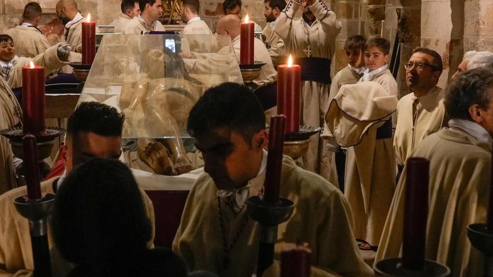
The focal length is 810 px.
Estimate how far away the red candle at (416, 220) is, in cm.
151.9
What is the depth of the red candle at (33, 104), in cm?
251.2
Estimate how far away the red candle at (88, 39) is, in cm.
466.0
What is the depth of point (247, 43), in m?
4.816
